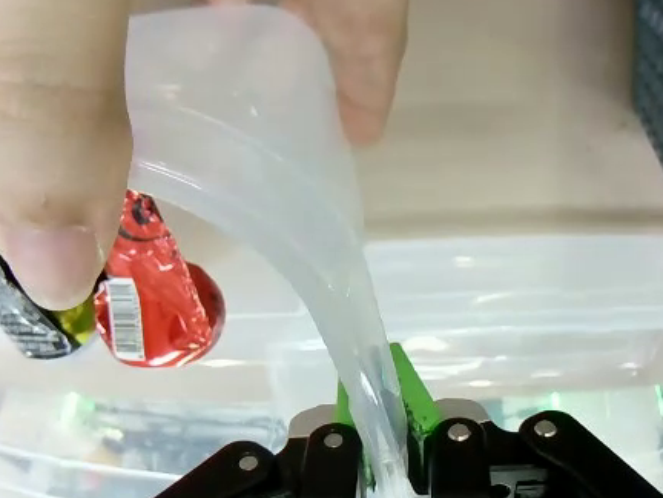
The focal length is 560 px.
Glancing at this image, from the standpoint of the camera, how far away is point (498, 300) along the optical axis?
399mm

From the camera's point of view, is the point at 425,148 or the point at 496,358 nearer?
the point at 425,148

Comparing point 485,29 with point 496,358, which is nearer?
point 485,29

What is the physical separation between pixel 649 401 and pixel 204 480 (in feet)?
1.512

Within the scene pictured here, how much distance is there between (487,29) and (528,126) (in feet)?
0.216

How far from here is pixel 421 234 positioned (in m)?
0.372

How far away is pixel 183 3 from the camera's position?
0.278m

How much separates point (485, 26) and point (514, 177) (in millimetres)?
101

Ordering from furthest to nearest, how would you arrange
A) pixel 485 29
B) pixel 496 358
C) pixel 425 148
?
pixel 496 358, pixel 425 148, pixel 485 29

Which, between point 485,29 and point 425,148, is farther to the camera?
point 425,148

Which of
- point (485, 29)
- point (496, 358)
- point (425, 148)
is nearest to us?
point (485, 29)

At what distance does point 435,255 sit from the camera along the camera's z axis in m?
0.381

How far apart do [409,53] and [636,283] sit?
232 millimetres

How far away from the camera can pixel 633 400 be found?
0.444 m

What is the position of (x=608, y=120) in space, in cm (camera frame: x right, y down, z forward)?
(16.4, -7.6, 29.7)

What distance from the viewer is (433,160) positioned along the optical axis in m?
0.331

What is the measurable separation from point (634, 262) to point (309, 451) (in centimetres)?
33.5

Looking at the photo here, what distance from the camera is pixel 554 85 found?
0.944 ft

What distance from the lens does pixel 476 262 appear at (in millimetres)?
382

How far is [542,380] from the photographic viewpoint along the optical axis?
1.509 feet

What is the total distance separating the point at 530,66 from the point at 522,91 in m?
0.016

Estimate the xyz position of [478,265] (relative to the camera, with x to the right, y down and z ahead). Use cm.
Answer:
(10.3, 1.1, 38.3)

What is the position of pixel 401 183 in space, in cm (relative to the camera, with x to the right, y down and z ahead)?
(4.3, -4.1, 34.5)
